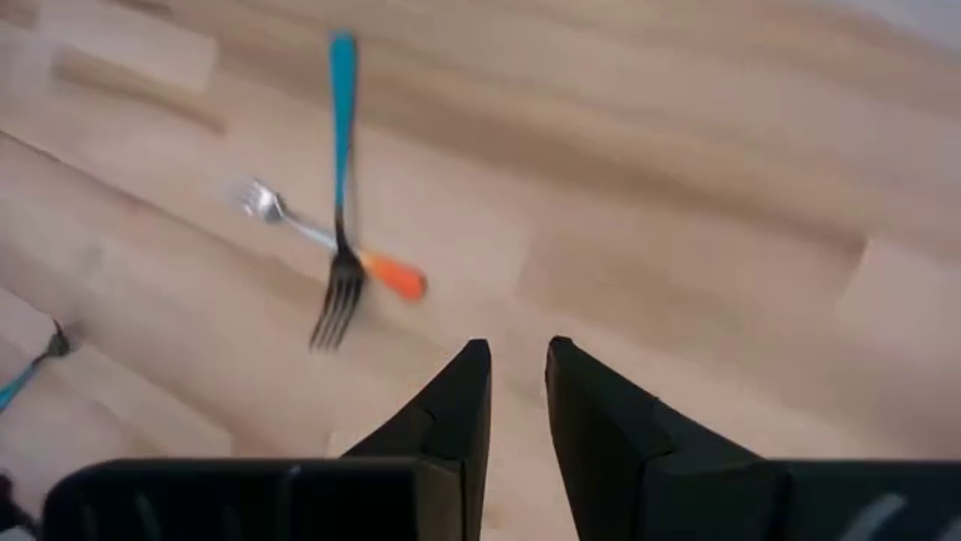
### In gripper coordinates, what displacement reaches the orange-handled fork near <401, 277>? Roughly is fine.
Left: 2 inches, down: 2 inches and forward: 7 inches

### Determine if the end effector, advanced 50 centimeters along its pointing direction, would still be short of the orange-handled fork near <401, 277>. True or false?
False

